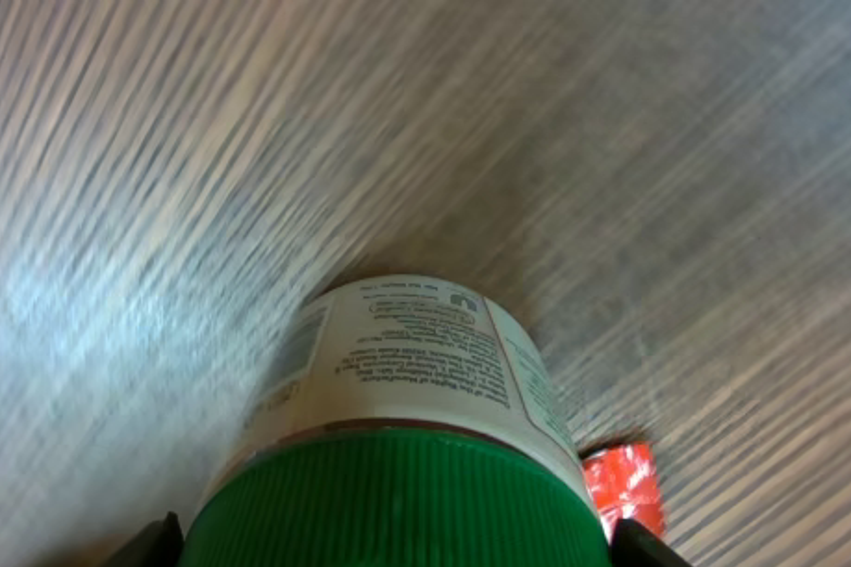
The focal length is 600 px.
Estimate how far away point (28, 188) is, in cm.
12.9
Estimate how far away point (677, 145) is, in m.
0.119
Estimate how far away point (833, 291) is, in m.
0.131
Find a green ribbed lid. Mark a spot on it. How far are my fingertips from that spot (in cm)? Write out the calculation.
Where the fingertips would meet: at (397, 553), depth ≈ 9.5 cm
Green ribbed lid: at (393, 547), depth ≈ 6.3 cm
Forward = object depth − fingertip depth = 6.3 − 9.5 = -3.2 cm
Right of the fingertips ≈ 0.0 cm
Down from the fingertips ≈ -1.2 cm
Straight-line distance = √(forward² + right² + down²) = √((-3.2)² + 0.0² + (-1.2)²) = 3.4 cm
